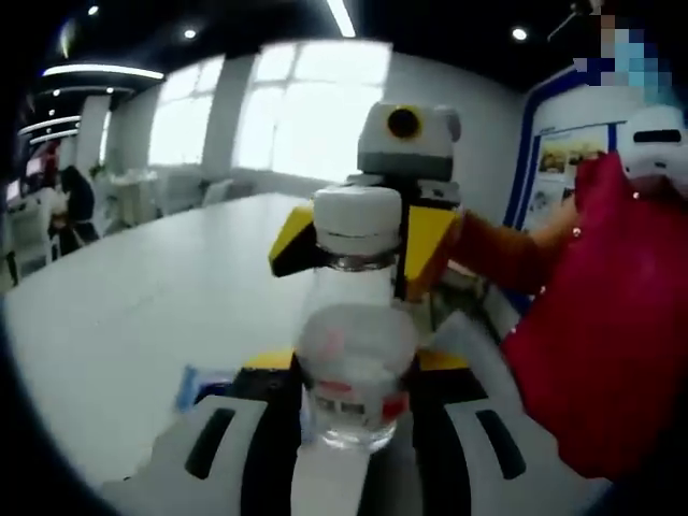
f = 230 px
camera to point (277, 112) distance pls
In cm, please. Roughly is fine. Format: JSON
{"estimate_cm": 225}
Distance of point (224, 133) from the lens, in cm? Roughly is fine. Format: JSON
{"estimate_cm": 238}
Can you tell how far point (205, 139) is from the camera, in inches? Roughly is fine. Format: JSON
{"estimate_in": 96}
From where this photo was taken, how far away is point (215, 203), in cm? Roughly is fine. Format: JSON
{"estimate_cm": 136}
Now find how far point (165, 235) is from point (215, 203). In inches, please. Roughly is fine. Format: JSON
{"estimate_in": 28}
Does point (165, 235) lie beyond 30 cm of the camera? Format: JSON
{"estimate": true}
